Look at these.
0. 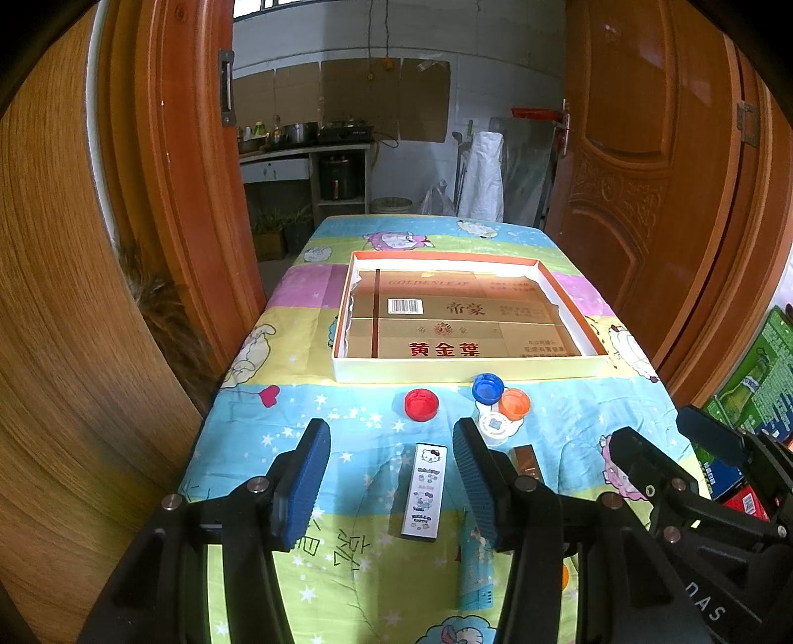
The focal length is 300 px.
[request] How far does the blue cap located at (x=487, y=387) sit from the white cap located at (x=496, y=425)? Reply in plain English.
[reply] In the real scene, the white cap located at (x=496, y=425) and the blue cap located at (x=487, y=387) are separated by 4.4 cm, point to point.
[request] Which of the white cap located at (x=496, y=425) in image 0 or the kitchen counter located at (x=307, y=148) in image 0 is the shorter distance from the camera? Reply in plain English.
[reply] Between the white cap located at (x=496, y=425) in image 0 and the kitchen counter located at (x=307, y=148) in image 0, the one closer to the camera is the white cap.
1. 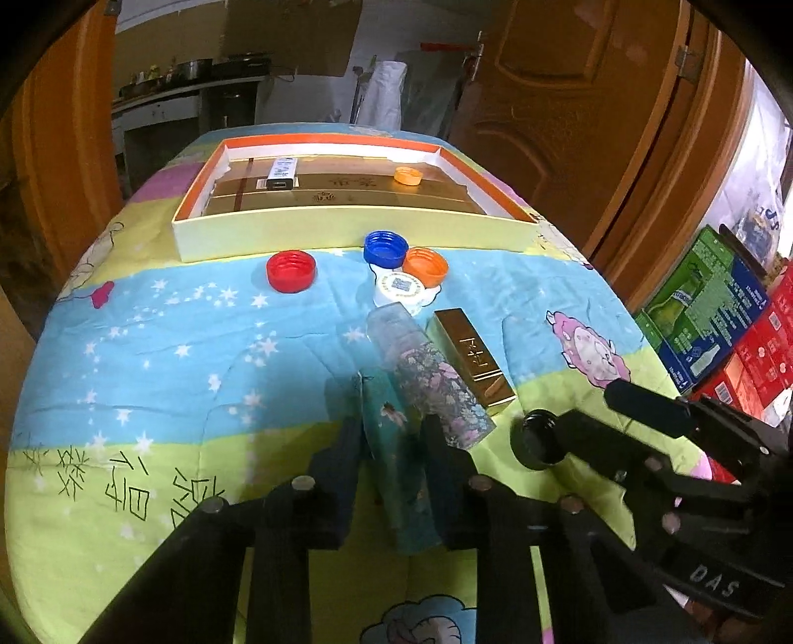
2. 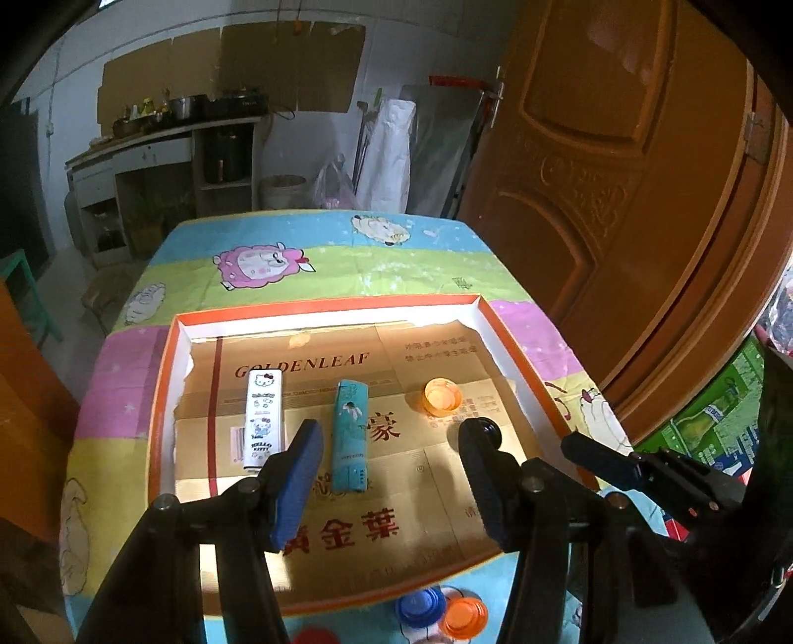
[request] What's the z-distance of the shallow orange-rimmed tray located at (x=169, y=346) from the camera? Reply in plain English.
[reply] The estimated depth of the shallow orange-rimmed tray located at (x=169, y=346) from the camera is 19.2 cm.
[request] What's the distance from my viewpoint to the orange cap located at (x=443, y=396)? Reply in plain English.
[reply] The orange cap located at (x=443, y=396) sits 23.3 cm from the camera.
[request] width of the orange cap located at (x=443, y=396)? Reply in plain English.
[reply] The real-world width of the orange cap located at (x=443, y=396) is close to 3.1 cm.
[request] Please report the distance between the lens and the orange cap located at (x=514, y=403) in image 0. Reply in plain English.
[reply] Along the camera's viewing axis, the orange cap located at (x=514, y=403) in image 0 is 26.2 cm out.
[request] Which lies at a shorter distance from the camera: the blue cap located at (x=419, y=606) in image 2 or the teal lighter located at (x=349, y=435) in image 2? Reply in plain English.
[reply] Between the teal lighter located at (x=349, y=435) in image 2 and the blue cap located at (x=419, y=606) in image 2, the nearer to the camera turns out to be the blue cap.
